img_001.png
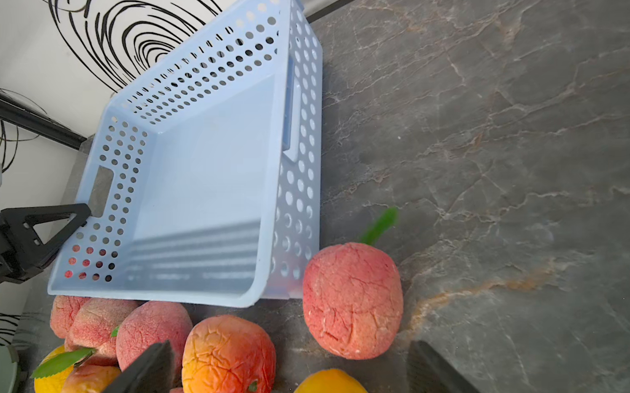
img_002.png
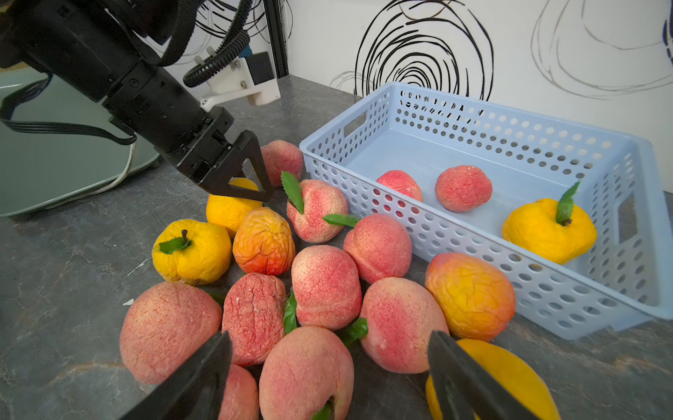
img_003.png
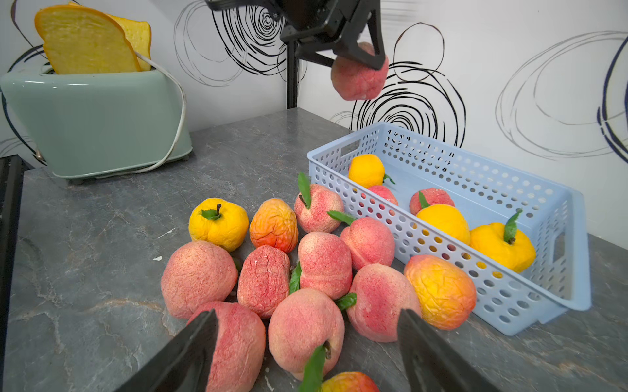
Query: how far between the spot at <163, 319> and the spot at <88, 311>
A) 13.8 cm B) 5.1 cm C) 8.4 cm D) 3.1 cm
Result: C
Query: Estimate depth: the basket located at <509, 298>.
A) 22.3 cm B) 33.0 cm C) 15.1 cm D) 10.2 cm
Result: A
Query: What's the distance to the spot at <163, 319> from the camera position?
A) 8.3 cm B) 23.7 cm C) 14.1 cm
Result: B
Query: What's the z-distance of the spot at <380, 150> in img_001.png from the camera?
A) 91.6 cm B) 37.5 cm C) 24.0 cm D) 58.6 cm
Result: C
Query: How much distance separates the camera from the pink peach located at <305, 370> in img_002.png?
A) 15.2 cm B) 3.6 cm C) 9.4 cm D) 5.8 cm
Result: A
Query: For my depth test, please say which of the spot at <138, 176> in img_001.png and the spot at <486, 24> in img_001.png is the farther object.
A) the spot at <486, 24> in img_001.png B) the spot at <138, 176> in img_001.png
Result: B
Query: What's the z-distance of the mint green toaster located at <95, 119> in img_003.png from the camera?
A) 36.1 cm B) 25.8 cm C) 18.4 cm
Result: A
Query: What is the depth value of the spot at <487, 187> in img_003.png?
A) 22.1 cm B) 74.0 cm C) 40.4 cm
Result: C
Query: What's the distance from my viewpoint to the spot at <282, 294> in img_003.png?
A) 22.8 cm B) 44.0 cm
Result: A
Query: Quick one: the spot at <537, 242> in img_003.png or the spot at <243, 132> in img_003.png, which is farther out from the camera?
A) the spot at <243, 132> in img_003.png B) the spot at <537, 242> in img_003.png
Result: A
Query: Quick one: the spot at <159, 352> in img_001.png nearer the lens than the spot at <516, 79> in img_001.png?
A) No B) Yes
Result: B
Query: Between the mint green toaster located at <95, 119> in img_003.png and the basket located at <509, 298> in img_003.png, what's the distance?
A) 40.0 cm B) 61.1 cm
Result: B
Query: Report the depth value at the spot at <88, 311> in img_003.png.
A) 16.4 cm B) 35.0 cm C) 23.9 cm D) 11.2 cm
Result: C
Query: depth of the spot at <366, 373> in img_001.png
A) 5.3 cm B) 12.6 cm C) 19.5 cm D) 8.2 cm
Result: C
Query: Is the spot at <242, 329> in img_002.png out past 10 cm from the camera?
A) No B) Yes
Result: B
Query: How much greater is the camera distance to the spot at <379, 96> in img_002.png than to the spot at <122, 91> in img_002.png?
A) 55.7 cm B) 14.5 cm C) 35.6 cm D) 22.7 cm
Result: D
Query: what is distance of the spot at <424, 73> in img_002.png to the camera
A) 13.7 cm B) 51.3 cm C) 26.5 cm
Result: B
